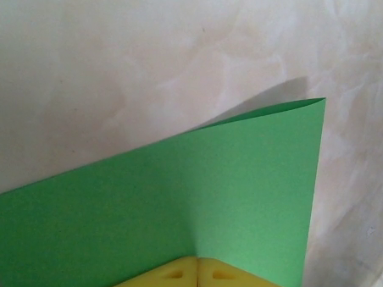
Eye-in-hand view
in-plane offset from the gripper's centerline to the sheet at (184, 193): 0.1 inches to the left, 1.0 inches up
